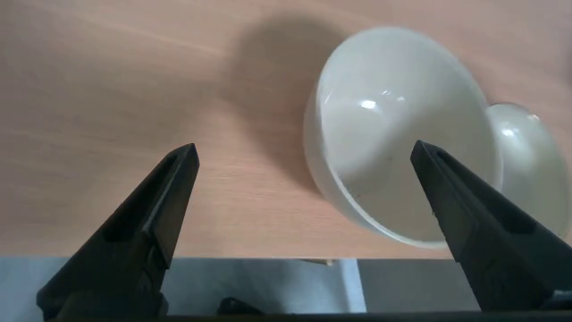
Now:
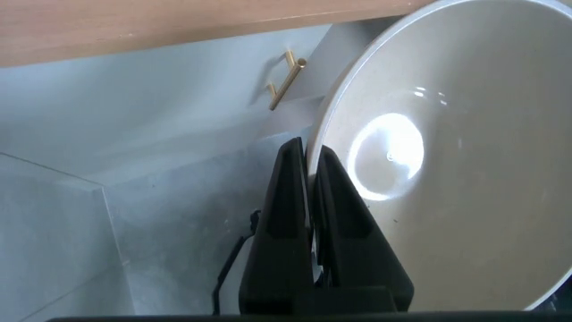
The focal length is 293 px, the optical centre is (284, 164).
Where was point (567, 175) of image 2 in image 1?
out of view
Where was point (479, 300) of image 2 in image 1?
out of view
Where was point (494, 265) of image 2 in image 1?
out of view
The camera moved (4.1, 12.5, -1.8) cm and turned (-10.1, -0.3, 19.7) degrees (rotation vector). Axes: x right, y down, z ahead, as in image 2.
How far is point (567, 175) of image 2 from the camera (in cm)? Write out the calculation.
In image 1: out of view, so can't triangulate
Depth by eye ≈ 14.3 cm
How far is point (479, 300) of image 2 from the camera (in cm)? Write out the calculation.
In image 1: out of view, so can't triangulate
Depth by eye ≈ 14.7 cm
